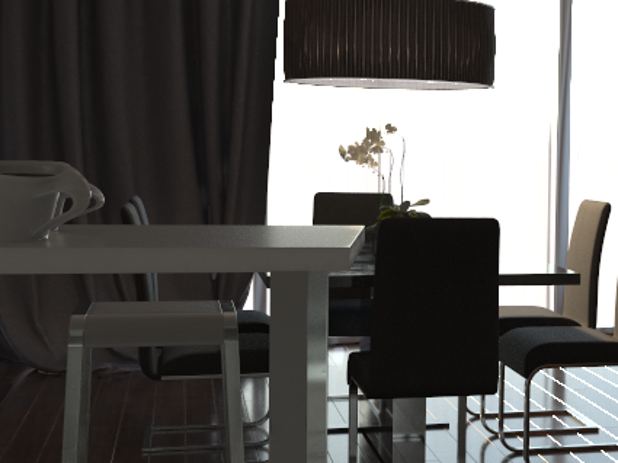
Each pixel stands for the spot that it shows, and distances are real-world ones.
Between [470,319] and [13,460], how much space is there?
1.97 metres

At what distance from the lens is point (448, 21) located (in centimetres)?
459

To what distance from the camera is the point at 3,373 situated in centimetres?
695

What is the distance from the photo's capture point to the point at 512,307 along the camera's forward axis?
5530mm

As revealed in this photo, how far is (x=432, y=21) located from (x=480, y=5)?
0.25 meters

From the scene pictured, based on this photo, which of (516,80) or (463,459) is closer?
(463,459)

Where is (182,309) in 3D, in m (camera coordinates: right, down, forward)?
(-0.27, 0.17, 2.98)

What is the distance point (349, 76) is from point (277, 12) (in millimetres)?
2875

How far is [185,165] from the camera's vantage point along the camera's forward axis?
7.36 metres

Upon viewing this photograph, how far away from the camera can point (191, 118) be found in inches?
292

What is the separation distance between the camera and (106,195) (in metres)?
7.29

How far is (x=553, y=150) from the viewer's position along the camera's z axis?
793 cm

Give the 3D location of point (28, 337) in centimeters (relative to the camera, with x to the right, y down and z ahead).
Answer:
(-141, 54, 704)

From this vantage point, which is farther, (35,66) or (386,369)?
(35,66)

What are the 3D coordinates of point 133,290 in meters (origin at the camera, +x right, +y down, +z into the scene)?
(-0.93, 0.32, 7.32)

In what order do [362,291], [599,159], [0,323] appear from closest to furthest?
[362,291]
[0,323]
[599,159]

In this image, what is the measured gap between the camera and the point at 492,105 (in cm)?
788

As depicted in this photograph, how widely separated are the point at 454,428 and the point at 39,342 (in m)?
2.57

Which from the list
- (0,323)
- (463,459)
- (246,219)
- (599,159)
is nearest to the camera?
(463,459)

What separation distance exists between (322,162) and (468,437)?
9.27ft

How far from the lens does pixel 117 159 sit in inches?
285

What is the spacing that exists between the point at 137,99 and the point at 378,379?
3.74 meters

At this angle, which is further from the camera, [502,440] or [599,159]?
[599,159]
